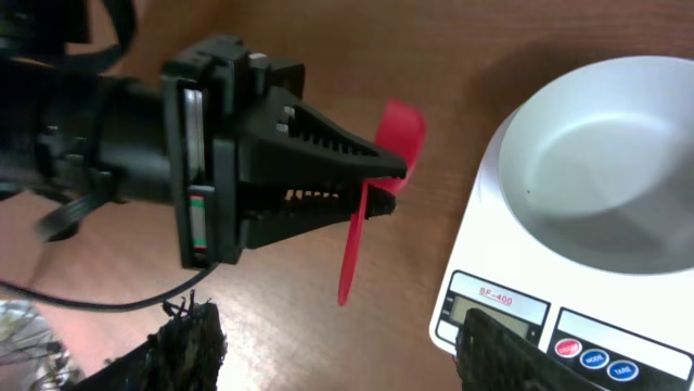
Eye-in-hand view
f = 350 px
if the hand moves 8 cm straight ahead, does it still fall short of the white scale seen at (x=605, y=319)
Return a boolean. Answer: true
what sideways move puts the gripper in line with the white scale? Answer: 16.5 cm right
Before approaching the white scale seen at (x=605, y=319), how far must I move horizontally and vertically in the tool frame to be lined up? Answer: 16.5 cm right / 9.2 cm down
